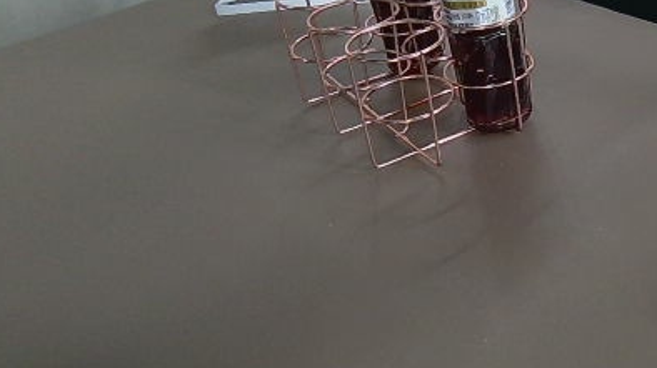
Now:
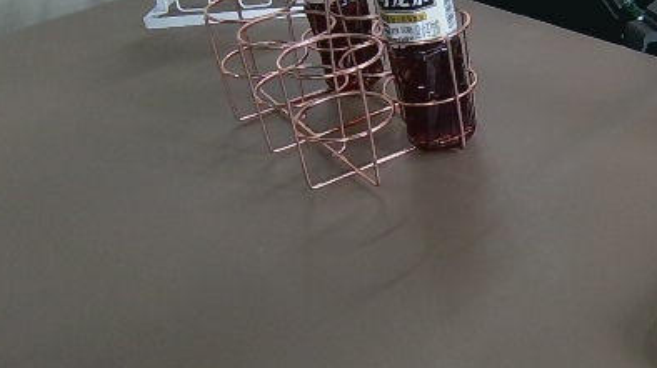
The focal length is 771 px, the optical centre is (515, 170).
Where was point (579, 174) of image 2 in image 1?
[632, 154]
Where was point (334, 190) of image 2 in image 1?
[397, 169]
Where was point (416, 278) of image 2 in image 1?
[476, 253]
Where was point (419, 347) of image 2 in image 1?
[480, 316]
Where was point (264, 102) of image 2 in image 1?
[331, 85]
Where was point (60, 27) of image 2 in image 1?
[138, 14]
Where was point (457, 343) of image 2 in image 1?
[516, 313]
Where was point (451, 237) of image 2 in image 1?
[509, 214]
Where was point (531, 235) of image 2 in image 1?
[585, 213]
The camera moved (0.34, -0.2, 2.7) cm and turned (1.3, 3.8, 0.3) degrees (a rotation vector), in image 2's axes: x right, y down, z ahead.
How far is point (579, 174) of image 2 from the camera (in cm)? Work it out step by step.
Same point in image 1: (632, 154)
Lens distortion: small
Corrected for the turn = (632, 154) rotated by (-1.3, -3.8, -0.3) degrees = (580, 171)
Disparity in y = 171 - 174 = -3 px, too small to triangulate
Depth by eye ≈ 65.5 cm
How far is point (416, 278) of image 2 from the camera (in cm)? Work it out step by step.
Same point in image 1: (476, 253)
Lens distortion: small
Corrected for the turn = (476, 253) rotated by (-1.3, -3.8, -0.3) degrees = (425, 272)
Disparity in x = 425 - 416 = 9 px, too small to triangulate
Depth by eye ≈ 55.7 cm
